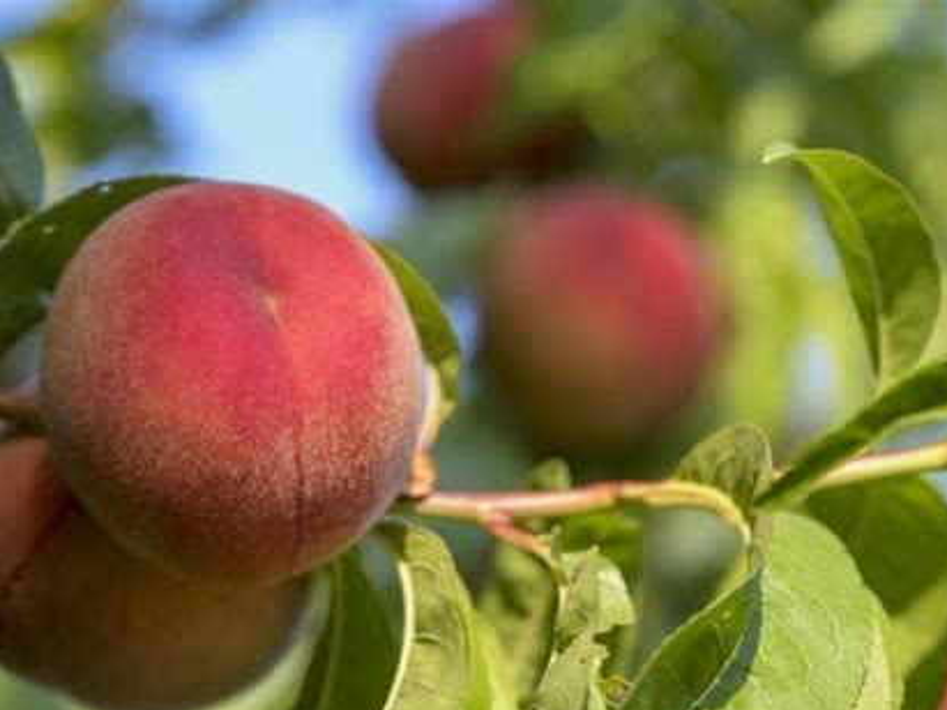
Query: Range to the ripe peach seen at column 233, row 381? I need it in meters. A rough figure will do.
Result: 0.63 meters
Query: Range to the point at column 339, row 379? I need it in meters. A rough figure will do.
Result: 0.64 meters
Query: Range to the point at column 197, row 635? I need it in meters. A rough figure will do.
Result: 0.68 meters
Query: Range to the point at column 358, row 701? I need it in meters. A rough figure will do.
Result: 0.70 meters
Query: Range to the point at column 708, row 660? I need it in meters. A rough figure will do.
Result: 0.60 meters
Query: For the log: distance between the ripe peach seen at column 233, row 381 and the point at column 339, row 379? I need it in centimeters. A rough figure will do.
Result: 2 centimeters
